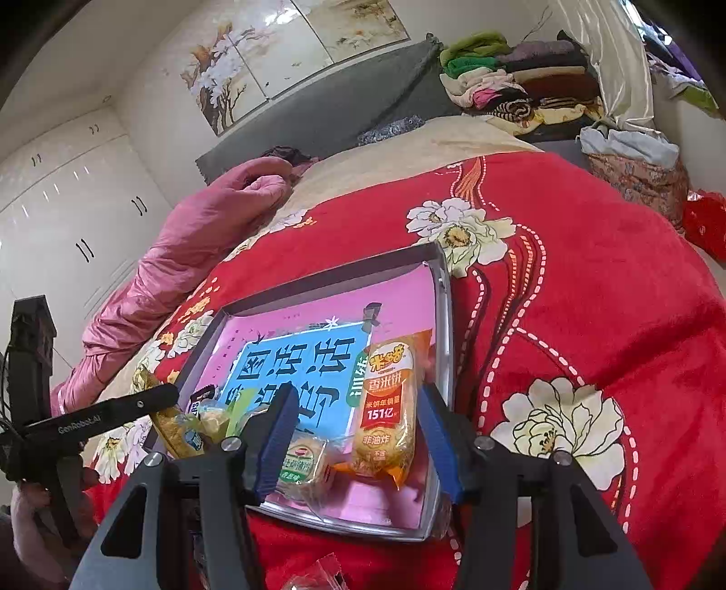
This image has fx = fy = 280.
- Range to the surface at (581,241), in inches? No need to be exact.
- 7 in
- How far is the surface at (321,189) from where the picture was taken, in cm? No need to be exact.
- 84 cm
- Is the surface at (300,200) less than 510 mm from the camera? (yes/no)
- No
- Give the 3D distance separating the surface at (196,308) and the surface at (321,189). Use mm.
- 579 mm
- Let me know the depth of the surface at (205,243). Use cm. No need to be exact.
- 72 cm
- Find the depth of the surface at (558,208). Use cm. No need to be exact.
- 22 cm
